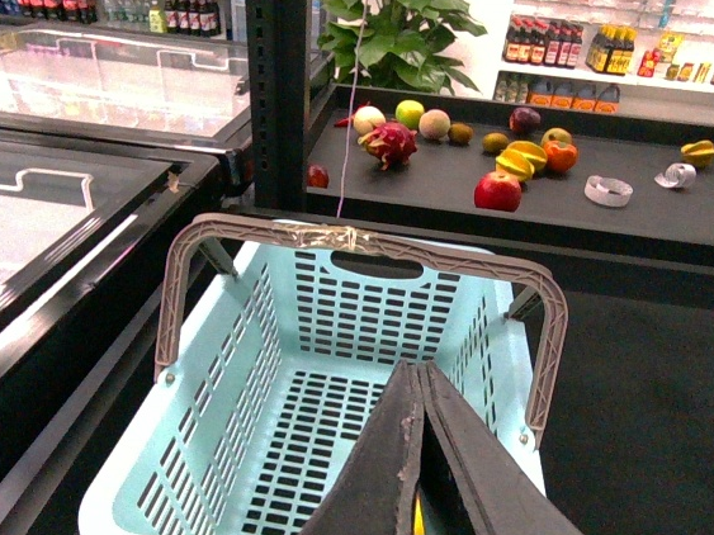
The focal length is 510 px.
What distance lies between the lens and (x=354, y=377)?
2.180 feet

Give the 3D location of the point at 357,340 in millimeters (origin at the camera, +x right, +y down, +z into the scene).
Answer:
(0, 95, 655)

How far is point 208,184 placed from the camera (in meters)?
0.796

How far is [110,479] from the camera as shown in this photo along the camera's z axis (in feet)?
1.045

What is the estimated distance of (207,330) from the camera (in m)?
0.437

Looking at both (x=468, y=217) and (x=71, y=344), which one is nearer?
(x=71, y=344)

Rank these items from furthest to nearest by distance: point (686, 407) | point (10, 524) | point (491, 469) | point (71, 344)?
point (686, 407) > point (71, 344) > point (10, 524) > point (491, 469)

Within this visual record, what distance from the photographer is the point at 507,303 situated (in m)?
0.504

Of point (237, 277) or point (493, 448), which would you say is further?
point (237, 277)

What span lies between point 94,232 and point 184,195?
13.7 cm

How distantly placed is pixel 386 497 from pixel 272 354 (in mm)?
573

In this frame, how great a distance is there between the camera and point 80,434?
485mm

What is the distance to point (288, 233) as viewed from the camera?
362mm

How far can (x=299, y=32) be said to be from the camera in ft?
2.476

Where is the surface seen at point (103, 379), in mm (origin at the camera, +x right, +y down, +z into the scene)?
(-273, 121, 541)

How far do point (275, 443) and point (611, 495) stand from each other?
38.4cm

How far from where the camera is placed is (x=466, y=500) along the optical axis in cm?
6.5

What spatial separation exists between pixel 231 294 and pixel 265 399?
0.583 feet

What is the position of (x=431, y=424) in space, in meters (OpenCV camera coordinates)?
(0.012, 0.024, 0.077)

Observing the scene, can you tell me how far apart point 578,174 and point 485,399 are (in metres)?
1.024

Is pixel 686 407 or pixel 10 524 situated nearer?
pixel 10 524

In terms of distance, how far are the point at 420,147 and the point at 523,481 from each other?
4.487 ft

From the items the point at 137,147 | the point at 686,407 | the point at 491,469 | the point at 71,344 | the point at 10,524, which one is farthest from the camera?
the point at 137,147
